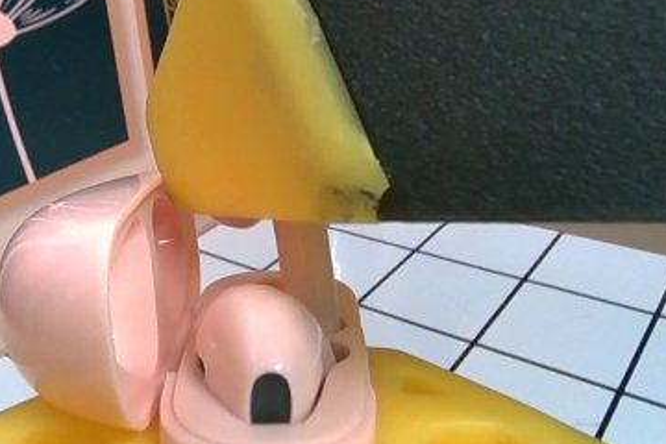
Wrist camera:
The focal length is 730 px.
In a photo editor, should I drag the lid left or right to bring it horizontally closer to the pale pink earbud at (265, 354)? Right
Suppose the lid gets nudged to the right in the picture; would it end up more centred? Yes
